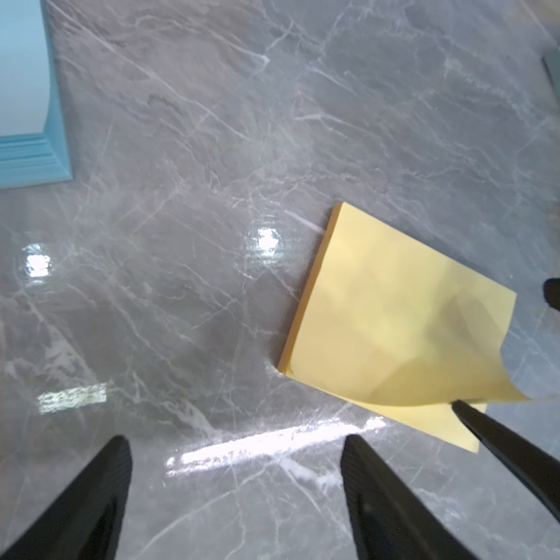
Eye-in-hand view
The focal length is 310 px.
Q: For the longest reach from an image edge to the long yellow page, should the arm enter from the left or right edge?
A: Left
Q: With 12 o'clock as straight ahead, which is closer to the direction of the long yellow page for a viewer in front of the camera looking back at it: 3 o'clock or 9 o'clock?
A: 9 o'clock
